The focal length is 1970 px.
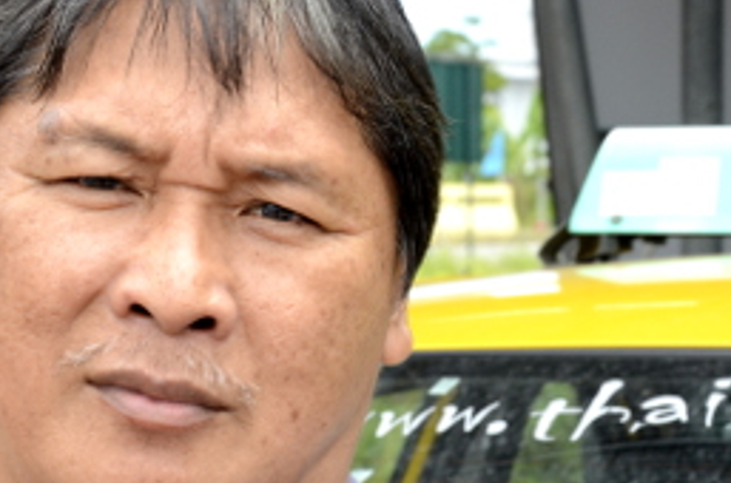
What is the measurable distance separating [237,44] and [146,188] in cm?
10

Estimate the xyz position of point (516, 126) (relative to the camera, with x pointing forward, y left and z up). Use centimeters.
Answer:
(2857, -219, 167)

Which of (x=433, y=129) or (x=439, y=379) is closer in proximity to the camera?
(x=433, y=129)

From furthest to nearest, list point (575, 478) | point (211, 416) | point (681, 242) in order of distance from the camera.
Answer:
point (681, 242)
point (575, 478)
point (211, 416)

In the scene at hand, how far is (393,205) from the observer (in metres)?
1.26

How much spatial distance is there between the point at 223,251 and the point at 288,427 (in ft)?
0.37

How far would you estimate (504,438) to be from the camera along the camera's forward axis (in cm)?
232

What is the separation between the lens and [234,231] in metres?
1.18

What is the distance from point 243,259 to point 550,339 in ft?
3.92

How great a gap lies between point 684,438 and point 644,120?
3127 millimetres

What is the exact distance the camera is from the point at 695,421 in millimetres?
2166

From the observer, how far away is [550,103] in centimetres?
512

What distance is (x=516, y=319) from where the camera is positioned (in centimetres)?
240

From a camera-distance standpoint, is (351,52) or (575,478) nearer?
(351,52)

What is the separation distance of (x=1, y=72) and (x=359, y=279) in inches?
10.1

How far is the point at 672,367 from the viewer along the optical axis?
2229mm

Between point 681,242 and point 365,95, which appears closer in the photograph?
point 365,95

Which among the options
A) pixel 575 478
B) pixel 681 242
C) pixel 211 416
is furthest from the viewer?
pixel 681 242

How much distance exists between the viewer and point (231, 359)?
1.16m

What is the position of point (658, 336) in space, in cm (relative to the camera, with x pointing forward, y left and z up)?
(226, -34, -11)

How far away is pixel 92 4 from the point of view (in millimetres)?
1201

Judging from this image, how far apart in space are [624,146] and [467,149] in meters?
8.76

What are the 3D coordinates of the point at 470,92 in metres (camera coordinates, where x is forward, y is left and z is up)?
(10.51, -0.56, 0.80)
